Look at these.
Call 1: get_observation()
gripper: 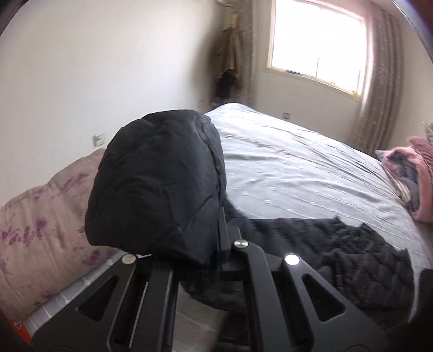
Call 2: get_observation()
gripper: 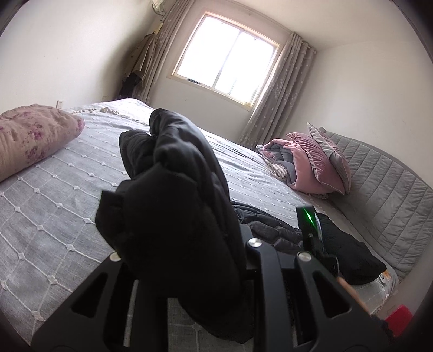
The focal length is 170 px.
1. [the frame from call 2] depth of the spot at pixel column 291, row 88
219.9 cm.
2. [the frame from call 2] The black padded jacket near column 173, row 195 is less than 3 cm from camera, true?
Nope.
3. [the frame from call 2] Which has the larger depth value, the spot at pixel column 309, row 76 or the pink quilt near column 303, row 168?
The spot at pixel column 309, row 76.
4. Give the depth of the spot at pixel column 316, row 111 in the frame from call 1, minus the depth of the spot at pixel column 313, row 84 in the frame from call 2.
-28.8 cm.
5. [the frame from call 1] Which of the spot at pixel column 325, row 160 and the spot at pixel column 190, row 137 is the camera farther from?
The spot at pixel column 325, row 160.
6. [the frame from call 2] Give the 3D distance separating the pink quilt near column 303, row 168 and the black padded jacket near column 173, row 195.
118.8 cm.
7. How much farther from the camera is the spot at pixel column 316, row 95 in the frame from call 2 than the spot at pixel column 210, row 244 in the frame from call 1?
184.6 cm.
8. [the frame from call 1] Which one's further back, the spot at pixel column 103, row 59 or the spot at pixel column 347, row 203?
The spot at pixel column 103, row 59.
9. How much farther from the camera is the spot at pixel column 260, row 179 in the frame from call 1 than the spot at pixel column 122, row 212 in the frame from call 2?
46.6 cm.
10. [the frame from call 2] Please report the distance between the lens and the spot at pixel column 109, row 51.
126.3 cm.
